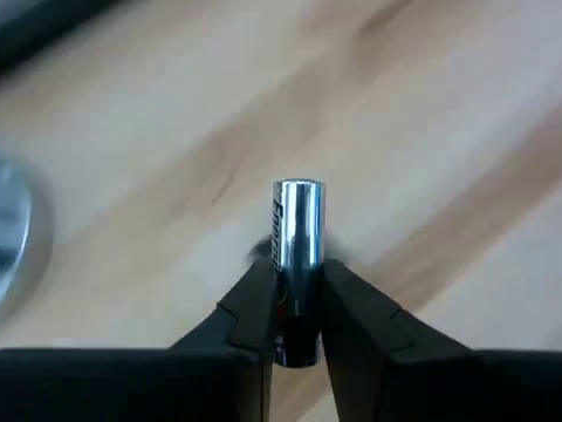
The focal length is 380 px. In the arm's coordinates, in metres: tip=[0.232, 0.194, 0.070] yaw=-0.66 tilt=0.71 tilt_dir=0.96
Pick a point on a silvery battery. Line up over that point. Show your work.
Silvery battery: at (296, 229)
Spot straight below the gripper: (297, 281)
Gap right in the image ≈ 0.000 m
Gap up in the image ≈ 0.010 m
Image right, in the arm's axes = (cos(yaw), sin(yaw)) = (cos(-0.66), sin(-0.66)) = (0.790, -0.613)
Image up, in the arm's axes = (-sin(yaw), cos(yaw)) = (0.613, 0.790)
Move = gap right × image right + gap up × image up = 0.000 × (0.790, -0.613) + 0.010 × (0.613, 0.790) = (0.006, 0.008) m
New position = tip + move = (0.232, 0.194) + (0.006, 0.008) = (0.238, 0.202) m
Length of the move = √(0.006² + 0.008²) = 0.010 m
Lined up already (within 0.02 m)? 0.010 < 0.02, so yes
